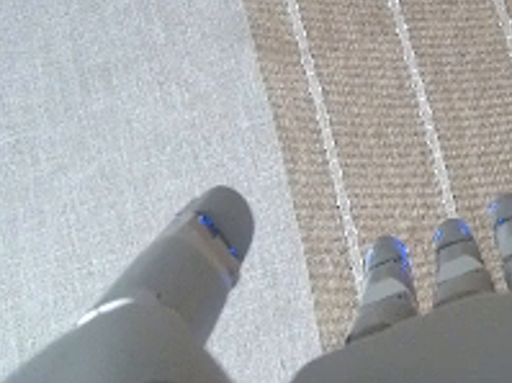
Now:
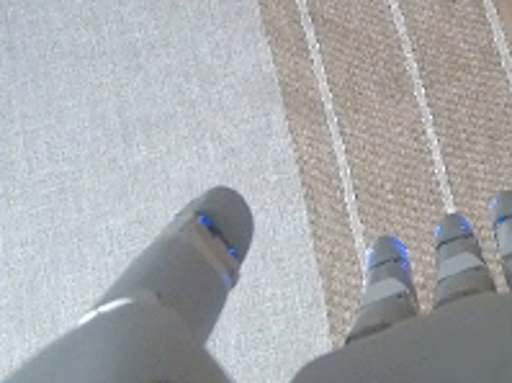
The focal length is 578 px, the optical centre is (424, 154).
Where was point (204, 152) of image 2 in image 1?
[171, 99]
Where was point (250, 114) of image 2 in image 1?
[218, 56]
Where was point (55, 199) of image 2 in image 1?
[8, 152]
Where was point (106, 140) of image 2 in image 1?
[62, 87]
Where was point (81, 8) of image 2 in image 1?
out of view
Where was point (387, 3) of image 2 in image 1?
out of view
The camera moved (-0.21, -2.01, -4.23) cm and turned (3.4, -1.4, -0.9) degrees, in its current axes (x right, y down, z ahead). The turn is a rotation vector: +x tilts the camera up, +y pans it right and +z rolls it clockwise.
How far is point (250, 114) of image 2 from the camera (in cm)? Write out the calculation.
Match in image 1: (218, 56)
Lens distortion: small, but non-square pixels can throw off triangulation
Estimated depth ≈ 65.2 cm
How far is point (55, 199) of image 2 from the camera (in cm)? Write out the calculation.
Match in image 1: (8, 152)
Lens distortion: small
Without the rotation = (8, 152) rotated by (-3.4, 1.4, 0.9) degrees = (28, 180)
Shift in x = 28 − 55 = -27 px
Pixels from centre = 28 − 424 = -396 px
Depth = (focal length × move right − pixels from centre × move ahead) ÷ shift = (578 × (-0.21) − (-396) × (-4.23)) ÷ (-27) = (-121.38 − 1675.08) ÷ (-27) = -1796.46 ÷ (-27) = 66.5 cm
